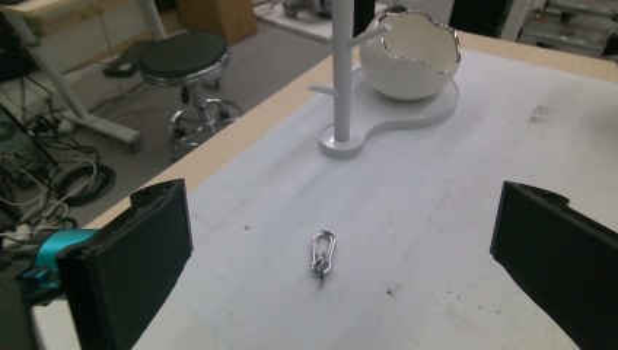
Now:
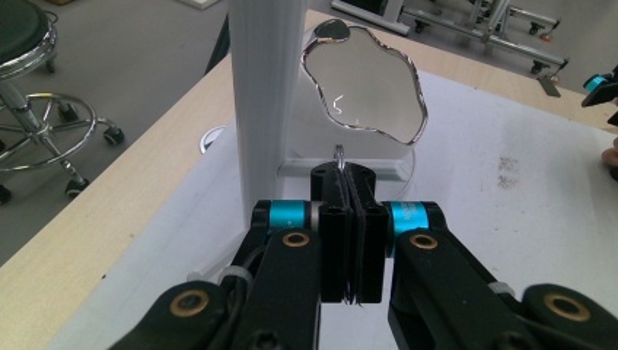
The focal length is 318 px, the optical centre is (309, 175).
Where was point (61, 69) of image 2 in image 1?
[224, 87]
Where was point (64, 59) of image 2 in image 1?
[226, 80]
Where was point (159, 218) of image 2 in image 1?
[290, 116]
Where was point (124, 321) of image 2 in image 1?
[269, 151]
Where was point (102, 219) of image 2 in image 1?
[261, 119]
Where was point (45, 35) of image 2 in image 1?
[224, 55]
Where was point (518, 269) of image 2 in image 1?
[524, 165]
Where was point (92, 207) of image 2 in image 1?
[256, 114]
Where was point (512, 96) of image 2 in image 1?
[577, 73]
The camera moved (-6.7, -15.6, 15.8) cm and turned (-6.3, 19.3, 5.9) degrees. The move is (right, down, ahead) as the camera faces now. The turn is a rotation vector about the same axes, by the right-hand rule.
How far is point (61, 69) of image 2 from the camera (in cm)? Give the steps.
Same point in image 1: (224, 87)
Lens distortion: small
With the camera's turn undone = (224, 87) rotated by (6.3, -19.3, -5.9) degrees = (72, 46)
Disparity in y = 46 − 69 = -23 px
Pixels from centre = 46 − 175 = -129 px
Depth = (focal length × move down − pixels from centre × move ahead) ÷ disparity = (318 × (-15.6) − (-129) × 15.8) ÷ (-23) = (-4960.8 − (-2038.2)) ÷ (-23) = -2922.6 ÷ (-23) = 127.1 cm
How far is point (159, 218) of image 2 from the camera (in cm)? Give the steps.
Same point in image 1: (290, 116)
Lens distortion: small
With the camera's turn undone = (290, 116) rotated by (6.3, -19.3, -5.9) degrees = (165, 80)
Disparity in y = 80 − 218 = -138 px
Pixels from centre = 80 − 175 = -95 px
Depth = (focal length × move down − pixels from centre × move ahead) ÷ disparity = (318 × (-15.6) − (-95) × 15.8) ÷ (-138) = (-4960.8 − (-1501)) ÷ (-138) = -3459.8 ÷ (-138) = 25.1 cm
